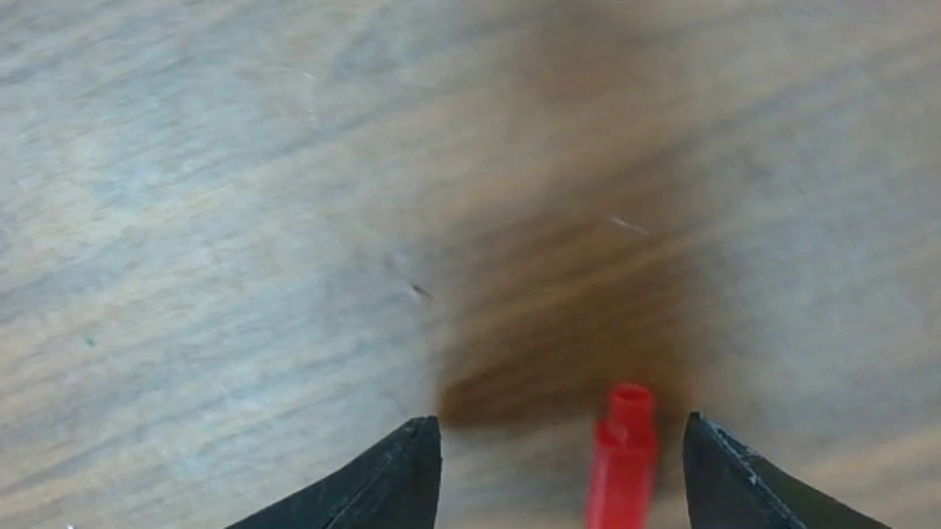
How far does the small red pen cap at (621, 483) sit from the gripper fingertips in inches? 0.7 inches
